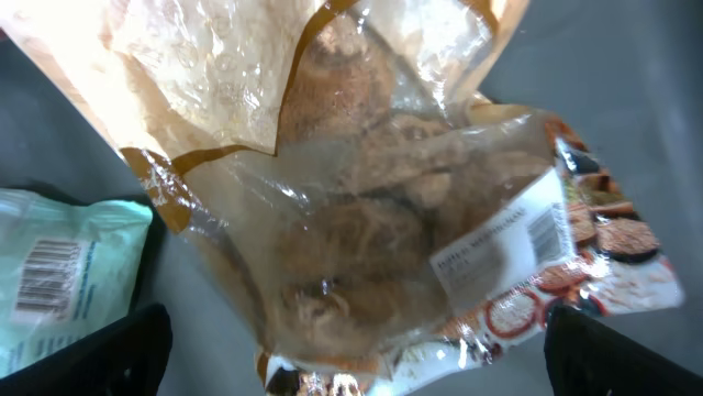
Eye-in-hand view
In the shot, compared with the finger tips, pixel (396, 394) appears lower.
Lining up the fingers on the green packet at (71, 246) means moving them 10 cm to the left and 0 cm up.
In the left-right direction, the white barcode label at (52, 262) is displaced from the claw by 10 cm to the left.
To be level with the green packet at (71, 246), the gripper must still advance 3 cm.
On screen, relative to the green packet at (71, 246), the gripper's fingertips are lower.
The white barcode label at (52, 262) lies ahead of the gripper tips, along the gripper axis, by 3 cm.
